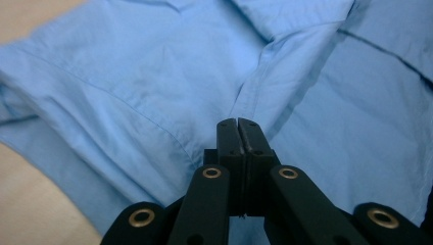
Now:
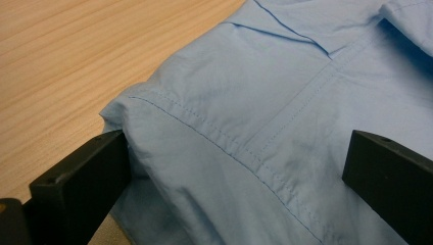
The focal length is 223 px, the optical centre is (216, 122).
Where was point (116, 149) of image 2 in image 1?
on the gripper
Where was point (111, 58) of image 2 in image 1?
out of view
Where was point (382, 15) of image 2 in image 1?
out of view
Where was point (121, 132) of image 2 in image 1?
on the gripper
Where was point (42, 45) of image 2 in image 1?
out of view
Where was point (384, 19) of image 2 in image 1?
out of view
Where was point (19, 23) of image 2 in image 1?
out of view
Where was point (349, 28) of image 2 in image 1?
out of view
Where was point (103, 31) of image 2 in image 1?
out of view
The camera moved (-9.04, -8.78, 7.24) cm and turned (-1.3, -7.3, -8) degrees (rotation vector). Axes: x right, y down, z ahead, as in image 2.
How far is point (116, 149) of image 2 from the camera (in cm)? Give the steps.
Match in image 1: it moves with the camera, so can't triangulate
Depth by eye ≈ 7.7 cm
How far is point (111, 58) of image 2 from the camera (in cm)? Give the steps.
Match in image 1: out of view, so can't triangulate
Depth by eye ≈ 12.8 cm
